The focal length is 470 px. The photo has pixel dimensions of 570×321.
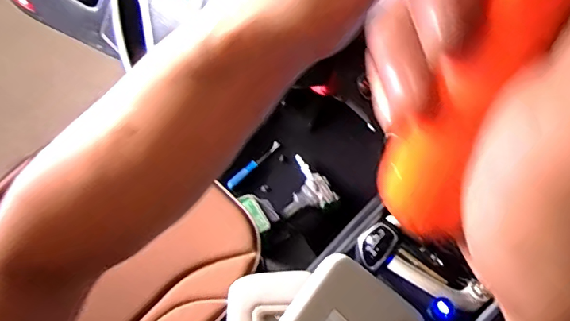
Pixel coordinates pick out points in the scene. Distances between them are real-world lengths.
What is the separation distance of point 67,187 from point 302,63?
15.9cm

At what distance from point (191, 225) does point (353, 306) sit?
0.941ft

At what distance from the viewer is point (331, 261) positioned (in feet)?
2.006

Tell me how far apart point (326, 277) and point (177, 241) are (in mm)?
267

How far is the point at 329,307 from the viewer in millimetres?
575

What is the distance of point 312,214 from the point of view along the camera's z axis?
1.170 m

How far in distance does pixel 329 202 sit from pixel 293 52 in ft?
3.188

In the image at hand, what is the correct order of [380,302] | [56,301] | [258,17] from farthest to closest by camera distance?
[380,302], [56,301], [258,17]

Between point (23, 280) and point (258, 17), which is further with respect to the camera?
point (23, 280)

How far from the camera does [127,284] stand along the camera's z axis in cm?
73.6

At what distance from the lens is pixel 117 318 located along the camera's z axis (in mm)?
725

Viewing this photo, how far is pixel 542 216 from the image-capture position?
98mm

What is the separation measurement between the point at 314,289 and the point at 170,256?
268 mm

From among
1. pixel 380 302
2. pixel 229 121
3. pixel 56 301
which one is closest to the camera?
pixel 229 121

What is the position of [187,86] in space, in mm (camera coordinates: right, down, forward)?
(-44, -34, 215)

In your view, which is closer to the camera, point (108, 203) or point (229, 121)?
point (229, 121)

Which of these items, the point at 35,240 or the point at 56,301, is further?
the point at 56,301

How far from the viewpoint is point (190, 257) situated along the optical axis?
0.738m

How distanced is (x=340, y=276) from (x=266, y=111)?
0.406 meters

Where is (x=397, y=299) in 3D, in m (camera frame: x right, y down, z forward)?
(0.148, 0.183, 0.624)

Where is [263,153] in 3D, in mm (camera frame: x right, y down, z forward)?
(-59, -18, 1273)

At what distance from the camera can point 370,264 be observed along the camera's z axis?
619mm

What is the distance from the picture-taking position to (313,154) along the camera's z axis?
1374 mm
